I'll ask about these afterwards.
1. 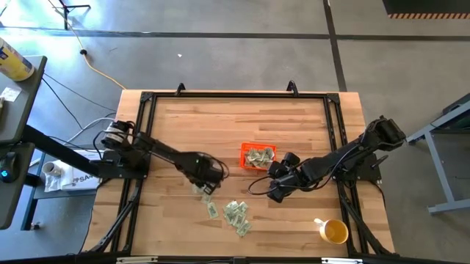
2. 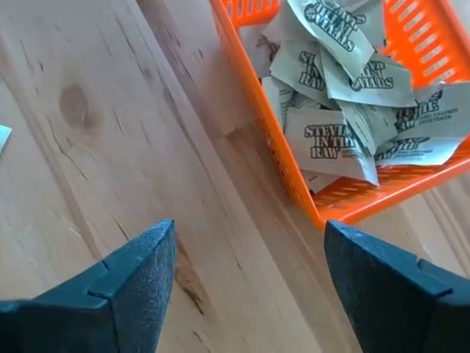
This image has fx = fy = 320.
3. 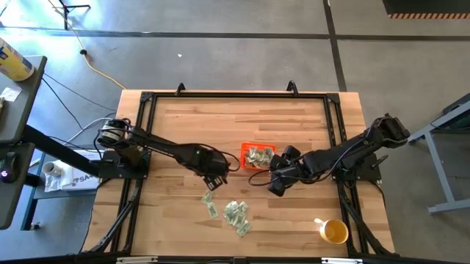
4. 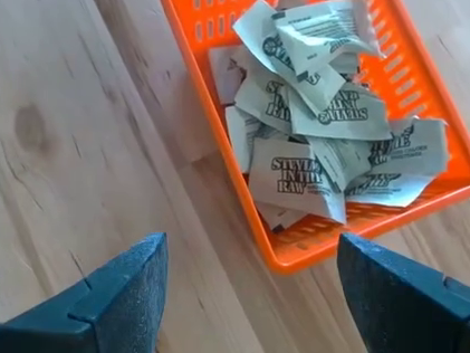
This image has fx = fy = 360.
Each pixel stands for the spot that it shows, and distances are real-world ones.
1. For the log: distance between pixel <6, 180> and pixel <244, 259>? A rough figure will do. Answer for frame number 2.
Roughly 15 cm in a straight line.
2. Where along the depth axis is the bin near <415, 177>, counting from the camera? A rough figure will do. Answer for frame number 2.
The bin near <415, 177> sits about 16 cm away.
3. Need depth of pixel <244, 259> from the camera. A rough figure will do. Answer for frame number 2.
I'd say 19 cm.
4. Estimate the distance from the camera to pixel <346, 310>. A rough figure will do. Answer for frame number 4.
21 cm from the camera.
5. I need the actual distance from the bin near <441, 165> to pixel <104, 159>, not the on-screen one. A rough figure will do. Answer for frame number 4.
Looks like 18 cm.
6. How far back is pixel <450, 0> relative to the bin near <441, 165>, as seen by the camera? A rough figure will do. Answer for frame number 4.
Estimated 9 cm.
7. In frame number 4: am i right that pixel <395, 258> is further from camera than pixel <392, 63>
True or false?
false
